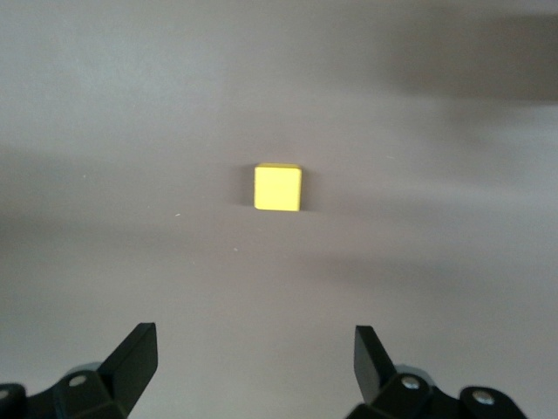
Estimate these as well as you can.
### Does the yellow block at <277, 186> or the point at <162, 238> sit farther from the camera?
It would be the point at <162, 238>.

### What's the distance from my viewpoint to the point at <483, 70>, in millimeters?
Roughly 392 millimeters from the viewpoint.

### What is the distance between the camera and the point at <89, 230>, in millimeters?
Looks like 457 millimeters.

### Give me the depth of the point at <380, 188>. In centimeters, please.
Maybe 43.0 centimeters.

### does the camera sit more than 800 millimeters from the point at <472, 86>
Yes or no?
No

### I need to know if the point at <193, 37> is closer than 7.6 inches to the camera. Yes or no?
No

